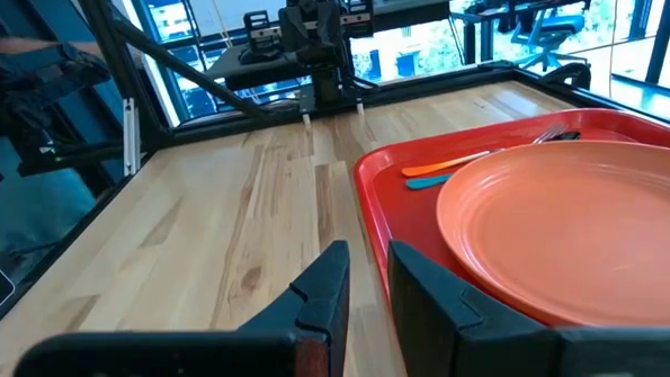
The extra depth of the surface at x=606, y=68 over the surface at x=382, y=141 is 2529 millimetres.
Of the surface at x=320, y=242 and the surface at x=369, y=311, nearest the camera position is the surface at x=369, y=311.
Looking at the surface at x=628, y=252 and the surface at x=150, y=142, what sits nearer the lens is the surface at x=628, y=252.
